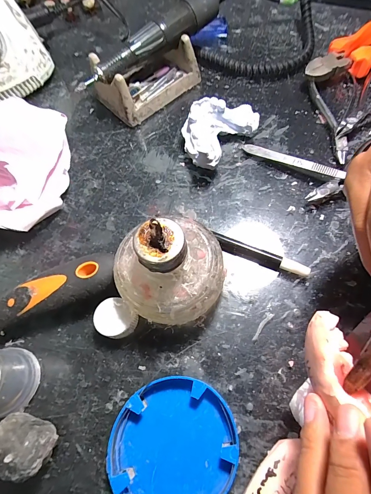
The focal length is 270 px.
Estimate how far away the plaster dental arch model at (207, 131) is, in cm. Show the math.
Edge pixels: (190, 158), (248, 104)
True size ≈ 7.5 cm
Size in pixels = √((248 - 190)² + (158 - 104)²) = 79 px
Distance from the camera = focal length × true size / size in pixels = 270 × 7.5 / 79 = 25.6 cm
